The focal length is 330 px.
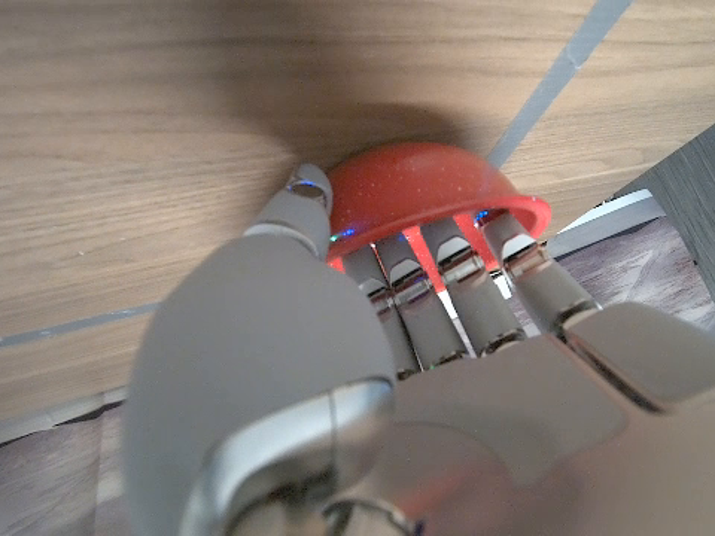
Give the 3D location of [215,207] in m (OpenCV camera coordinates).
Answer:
(-0.071, -0.028, 0.179)

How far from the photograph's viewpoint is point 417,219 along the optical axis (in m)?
0.114

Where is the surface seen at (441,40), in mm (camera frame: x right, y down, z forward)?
(32, -77, 123)

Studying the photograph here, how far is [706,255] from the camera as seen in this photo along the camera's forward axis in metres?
1.174

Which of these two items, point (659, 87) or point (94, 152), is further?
point (659, 87)

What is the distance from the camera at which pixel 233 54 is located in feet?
0.364

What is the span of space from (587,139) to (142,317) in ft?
1.173

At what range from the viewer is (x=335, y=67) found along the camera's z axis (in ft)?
0.404

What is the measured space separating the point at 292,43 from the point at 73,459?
1.802 ft

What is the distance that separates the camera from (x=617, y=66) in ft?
0.517

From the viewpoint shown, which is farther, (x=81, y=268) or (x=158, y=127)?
(x=81, y=268)

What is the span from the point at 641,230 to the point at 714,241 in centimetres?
109.5

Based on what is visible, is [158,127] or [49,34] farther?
[158,127]

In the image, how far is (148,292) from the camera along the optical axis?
24.8 cm

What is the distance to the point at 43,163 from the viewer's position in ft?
0.430

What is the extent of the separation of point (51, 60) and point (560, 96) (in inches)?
7.98

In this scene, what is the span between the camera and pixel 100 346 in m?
0.319

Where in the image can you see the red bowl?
(416,182)
